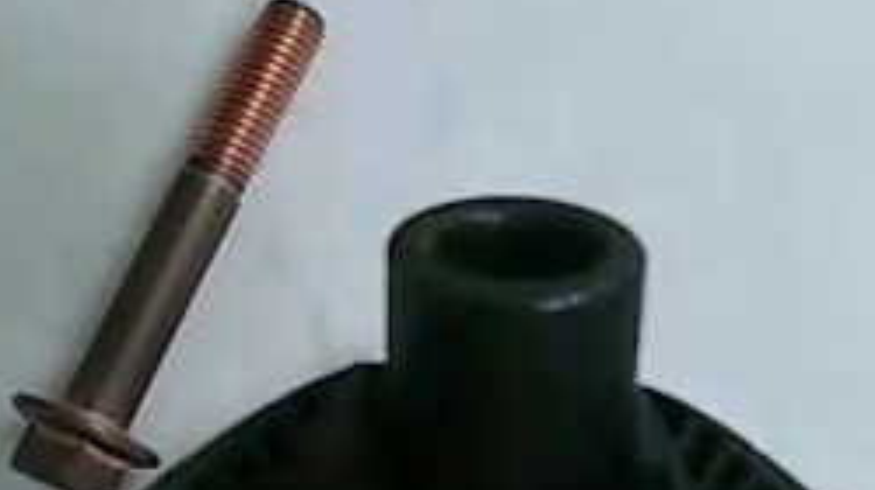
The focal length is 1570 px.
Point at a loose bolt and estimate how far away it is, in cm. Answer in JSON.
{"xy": [176, 253], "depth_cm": 21.5}
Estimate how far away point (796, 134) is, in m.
0.236
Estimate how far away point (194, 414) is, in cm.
21.9
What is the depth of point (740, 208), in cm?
23.3
